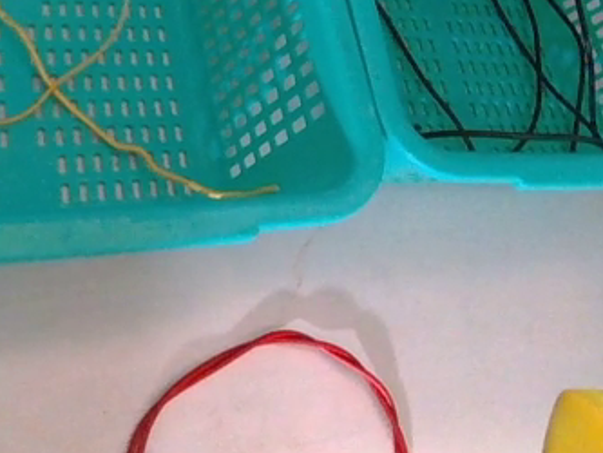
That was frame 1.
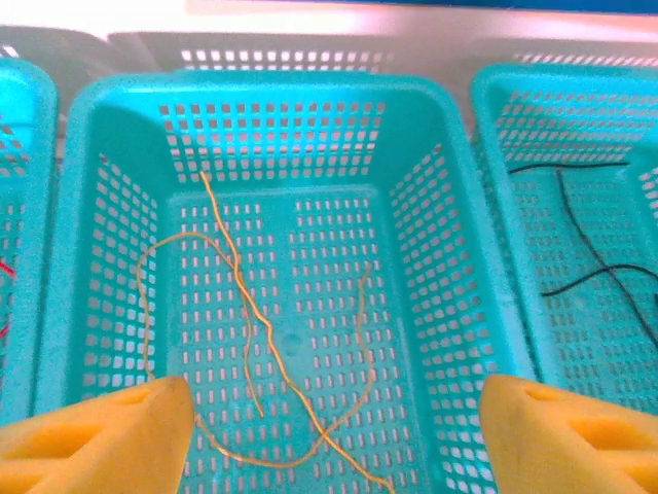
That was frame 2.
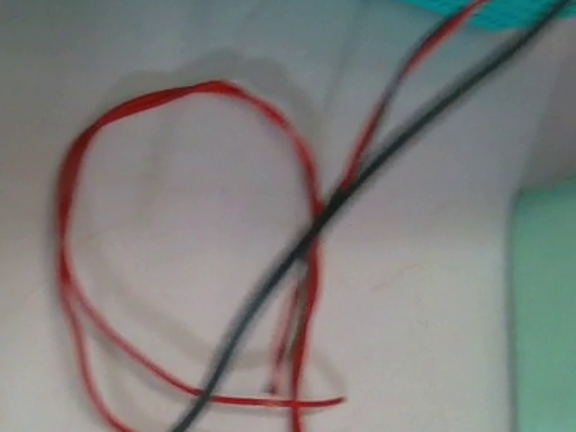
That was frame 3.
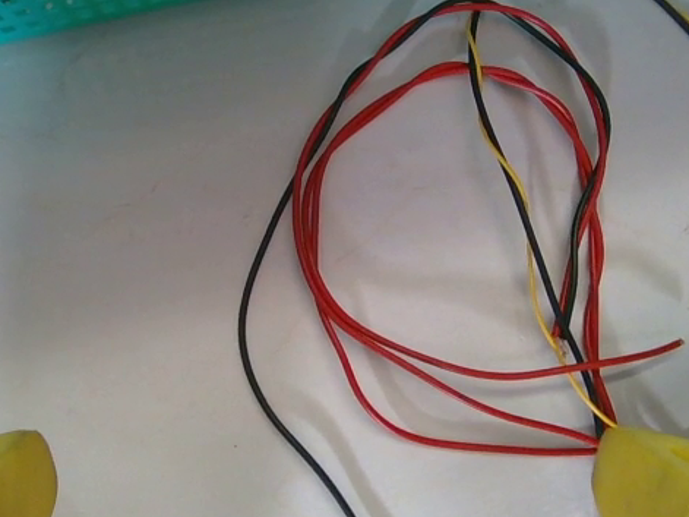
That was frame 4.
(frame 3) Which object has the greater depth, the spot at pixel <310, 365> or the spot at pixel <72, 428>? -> the spot at pixel <310, 365>
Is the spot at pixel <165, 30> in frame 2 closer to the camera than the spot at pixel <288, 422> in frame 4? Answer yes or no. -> no
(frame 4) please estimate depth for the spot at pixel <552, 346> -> 10.4 inches
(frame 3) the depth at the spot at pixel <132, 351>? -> 9.9 inches
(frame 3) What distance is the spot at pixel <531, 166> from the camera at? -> 18.6 inches
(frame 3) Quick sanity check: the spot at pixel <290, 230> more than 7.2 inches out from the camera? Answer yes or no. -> yes
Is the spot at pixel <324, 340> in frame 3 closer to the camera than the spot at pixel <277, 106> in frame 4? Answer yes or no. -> no
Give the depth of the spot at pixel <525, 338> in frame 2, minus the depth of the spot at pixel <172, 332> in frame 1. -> -3.8 inches
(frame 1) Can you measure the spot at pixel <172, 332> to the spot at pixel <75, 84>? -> 5.3 inches
